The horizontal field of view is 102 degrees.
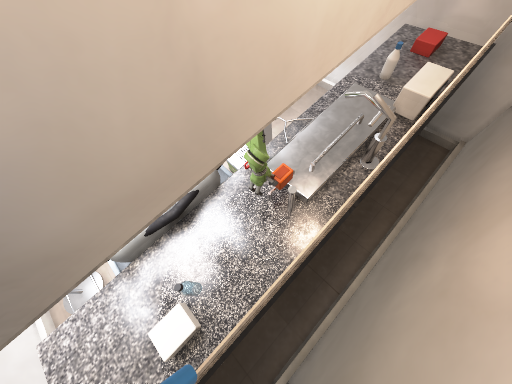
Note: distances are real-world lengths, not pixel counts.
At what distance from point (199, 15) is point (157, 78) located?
0.110m

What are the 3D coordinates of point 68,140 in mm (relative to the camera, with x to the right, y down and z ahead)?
(-256, -70, 282)

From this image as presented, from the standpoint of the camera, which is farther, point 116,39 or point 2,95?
point 116,39

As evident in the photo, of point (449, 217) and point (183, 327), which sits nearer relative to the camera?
point (183, 327)

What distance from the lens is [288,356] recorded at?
1.533 meters

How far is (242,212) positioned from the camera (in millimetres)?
1102

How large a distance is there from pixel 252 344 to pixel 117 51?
6.223 feet

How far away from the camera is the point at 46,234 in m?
0.340

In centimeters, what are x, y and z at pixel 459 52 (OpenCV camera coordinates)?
(145.4, -99.7, 147.9)

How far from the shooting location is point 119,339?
2.942ft

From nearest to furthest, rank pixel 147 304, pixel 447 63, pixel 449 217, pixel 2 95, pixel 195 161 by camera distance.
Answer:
1. pixel 2 95
2. pixel 195 161
3. pixel 147 304
4. pixel 449 217
5. pixel 447 63

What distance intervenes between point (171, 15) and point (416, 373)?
3.100 feet

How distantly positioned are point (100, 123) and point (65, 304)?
2386 millimetres

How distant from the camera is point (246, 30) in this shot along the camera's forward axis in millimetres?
373

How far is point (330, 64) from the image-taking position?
65.7cm

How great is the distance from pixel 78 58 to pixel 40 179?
172 millimetres

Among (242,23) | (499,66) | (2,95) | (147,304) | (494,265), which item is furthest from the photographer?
(499,66)

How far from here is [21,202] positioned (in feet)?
0.944

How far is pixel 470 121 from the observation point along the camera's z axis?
1904mm

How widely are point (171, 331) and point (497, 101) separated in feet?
9.120

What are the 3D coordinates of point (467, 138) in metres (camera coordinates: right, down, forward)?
(2.055, -0.520, 2.011)

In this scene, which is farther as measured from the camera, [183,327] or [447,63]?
[447,63]

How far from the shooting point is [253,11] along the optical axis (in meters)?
0.360
